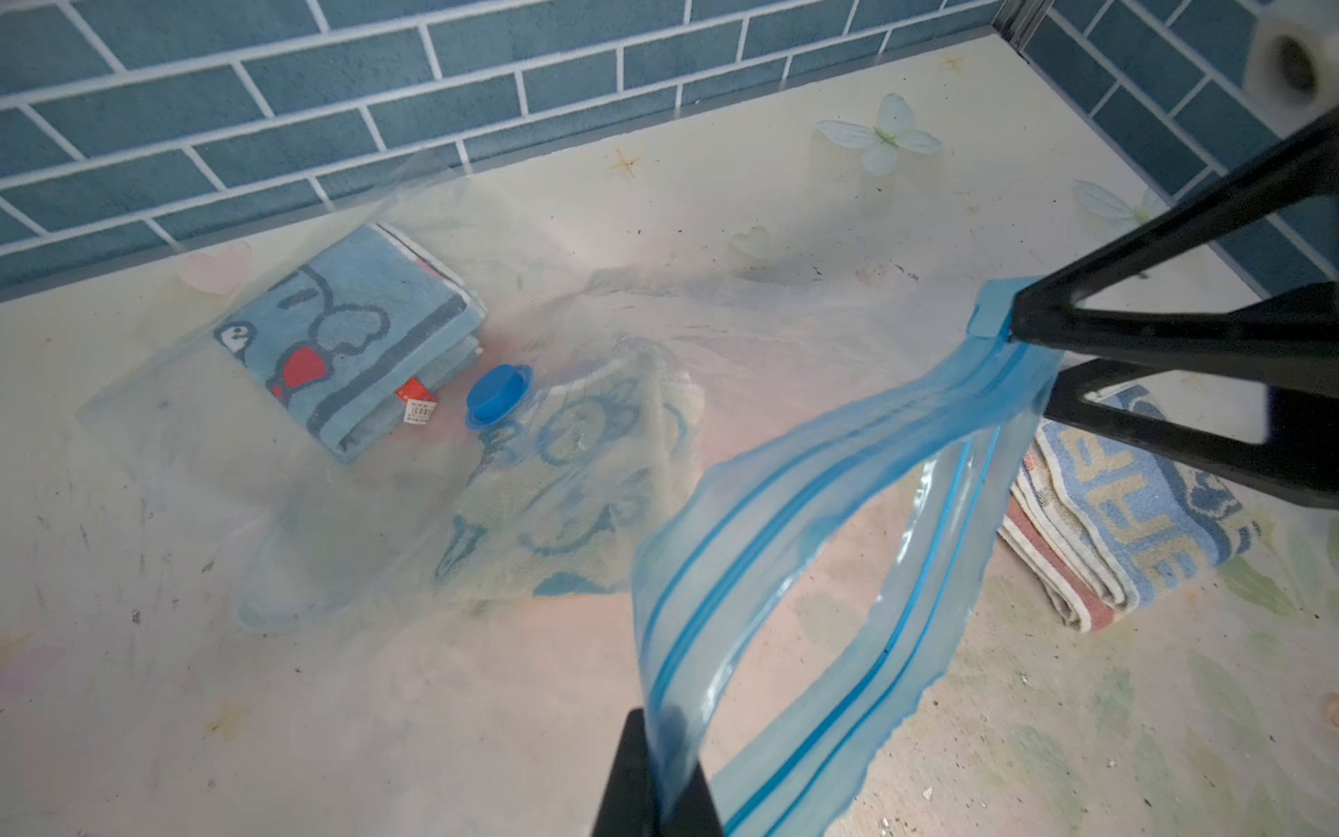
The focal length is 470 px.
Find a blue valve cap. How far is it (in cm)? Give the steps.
Position in the image: (497, 394)
Opposite edges: (466, 424), (526, 365)
Span in the image = sqrt((526 - 466)^2 + (424 - 365)^2) = 84 px
Actual span ≈ 5.6 cm
Distance from the camera = focal length * actual span / span in the image = 470 * 5.6 / 84 = 31.3 cm
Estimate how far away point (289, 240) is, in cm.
36.8
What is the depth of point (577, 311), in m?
0.36
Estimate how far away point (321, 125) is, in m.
0.35
